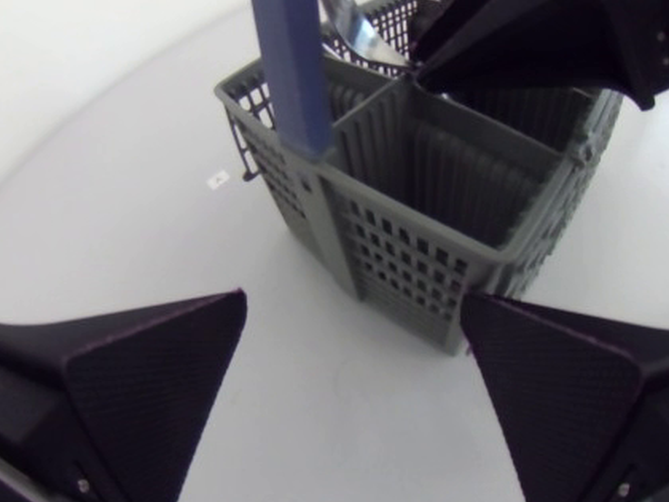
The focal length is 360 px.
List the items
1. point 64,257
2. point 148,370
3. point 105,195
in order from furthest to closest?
point 105,195, point 64,257, point 148,370

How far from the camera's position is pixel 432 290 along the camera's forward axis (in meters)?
0.131

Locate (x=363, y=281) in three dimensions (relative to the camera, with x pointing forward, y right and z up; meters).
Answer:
(0.184, 0.015, -0.016)

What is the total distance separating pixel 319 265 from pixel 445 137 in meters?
0.117

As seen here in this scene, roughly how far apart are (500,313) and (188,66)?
50.6cm

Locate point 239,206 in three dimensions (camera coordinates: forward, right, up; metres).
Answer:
(0.270, -0.073, 0.033)

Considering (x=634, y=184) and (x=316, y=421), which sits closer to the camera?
(x=316, y=421)

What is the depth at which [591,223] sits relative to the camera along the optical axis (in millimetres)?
206

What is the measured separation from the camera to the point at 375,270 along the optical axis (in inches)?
6.16

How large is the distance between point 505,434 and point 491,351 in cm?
2.3

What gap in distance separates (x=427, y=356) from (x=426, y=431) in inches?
1.66

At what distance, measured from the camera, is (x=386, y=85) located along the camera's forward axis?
13.7 centimetres

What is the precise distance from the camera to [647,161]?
8.65 inches

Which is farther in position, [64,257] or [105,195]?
[105,195]

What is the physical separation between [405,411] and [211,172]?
0.242m

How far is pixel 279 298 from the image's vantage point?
22.4 centimetres

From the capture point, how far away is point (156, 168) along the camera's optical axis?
0.317 metres

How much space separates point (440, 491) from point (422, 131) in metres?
0.179

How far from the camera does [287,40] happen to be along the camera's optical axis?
0.077 m

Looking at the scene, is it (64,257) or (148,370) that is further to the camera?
(64,257)

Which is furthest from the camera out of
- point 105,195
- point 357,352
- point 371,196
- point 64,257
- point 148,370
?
point 105,195

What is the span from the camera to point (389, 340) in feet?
0.650

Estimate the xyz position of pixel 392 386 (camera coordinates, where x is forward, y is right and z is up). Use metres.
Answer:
(0.184, 0.030, -0.074)
